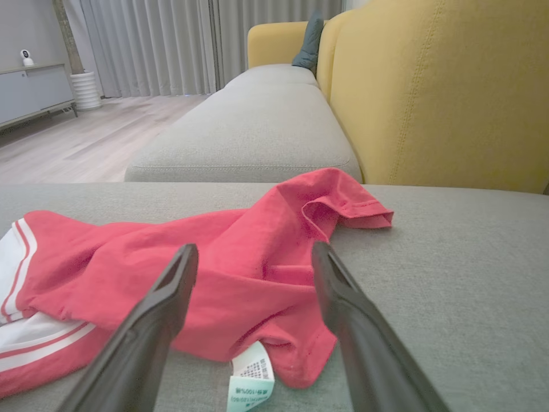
> checking depth order, the point at <112, 208> or the point at <511, 249> nearer the camera?
point at <511, 249>
> Tell me how far into the scene the point at <449, 38> sits, measured from the camera. (Unit: millimetres)
446
> which is deeper the point at <294, 357> or the point at <287, 90>
point at <287, 90>
> Camera distance of the point at <465, 149>? (Unit: millimetres)
507
> What's the distance from my viewpoint to the point at <446, 71>? (Unit: millimetres)
461
> Let me check the distance from the point at <449, 38> to the point at <287, 90>. (Unit: millimetres)
930
